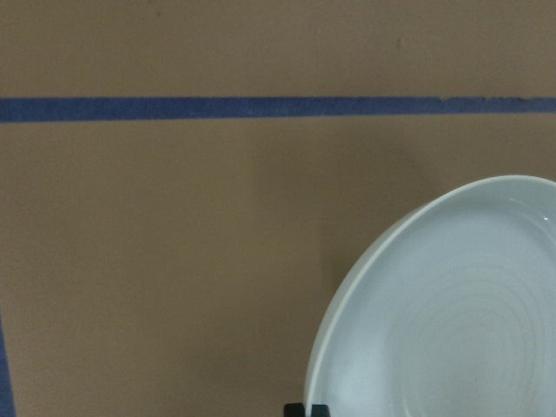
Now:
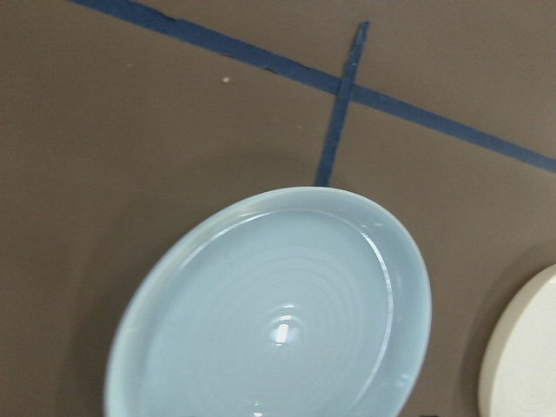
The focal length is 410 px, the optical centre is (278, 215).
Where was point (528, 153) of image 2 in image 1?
out of view
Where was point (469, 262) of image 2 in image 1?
out of view
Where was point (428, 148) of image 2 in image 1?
out of view
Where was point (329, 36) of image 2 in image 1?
out of view
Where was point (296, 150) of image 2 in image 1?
out of view
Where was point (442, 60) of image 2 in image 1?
out of view
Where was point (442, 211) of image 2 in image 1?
out of view
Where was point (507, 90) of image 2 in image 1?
out of view
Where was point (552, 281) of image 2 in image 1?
out of view
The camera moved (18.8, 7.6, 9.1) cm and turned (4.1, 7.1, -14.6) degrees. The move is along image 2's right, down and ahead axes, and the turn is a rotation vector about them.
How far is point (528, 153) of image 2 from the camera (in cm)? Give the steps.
Same point in image 1: out of view, so can't triangulate
Estimated depth ≈ 29.3 cm
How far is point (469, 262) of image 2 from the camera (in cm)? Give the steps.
Same point in image 1: out of view, so can't triangulate
Estimated depth ≈ 28.5 cm
